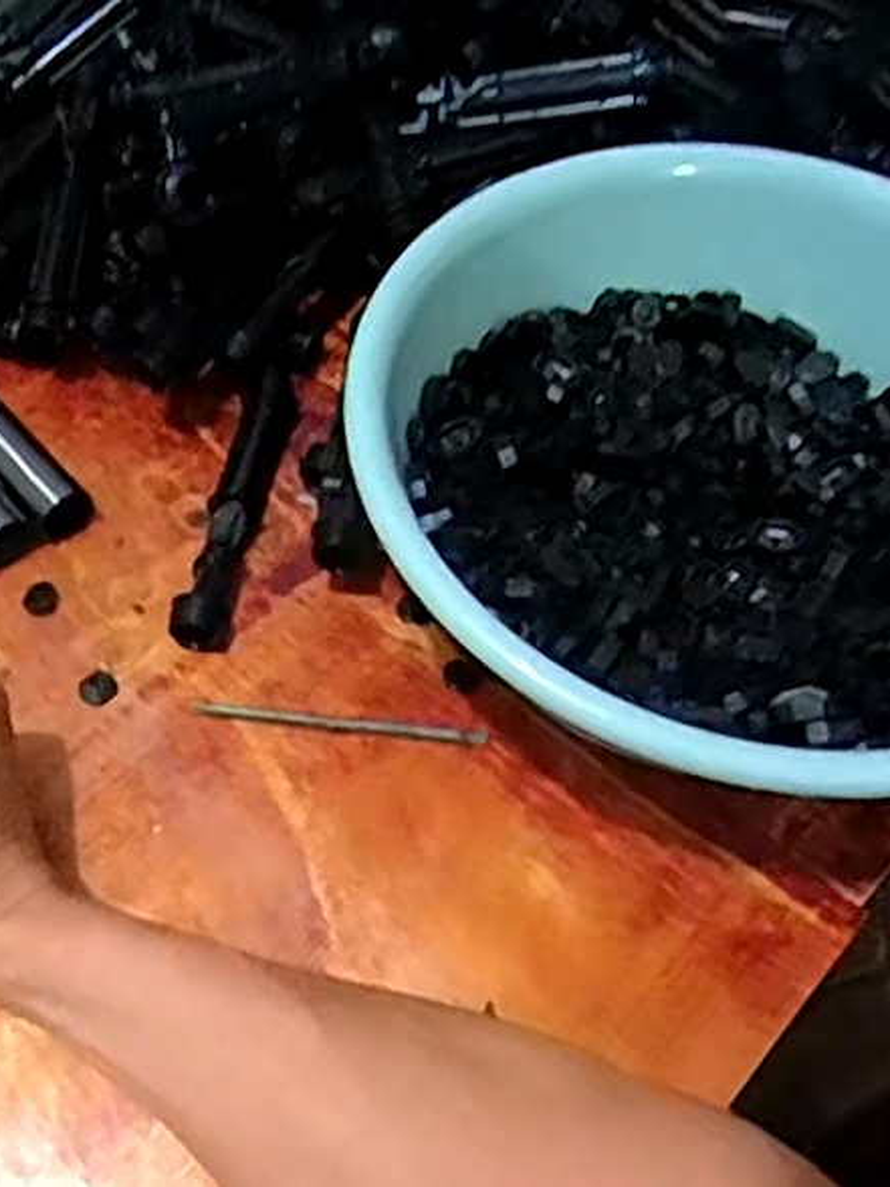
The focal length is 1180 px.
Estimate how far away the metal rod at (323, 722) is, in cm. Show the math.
Opposite edges: (192, 709), (486, 741)
Real span: about 11.8 cm
Span in the image = sqrt((486 - 192)^2 + (741 - 709)^2) = 296 px
Distance from the camera = focal length * real span / span in the image = 1180 * 11.8 / 296 = 47.0 cm
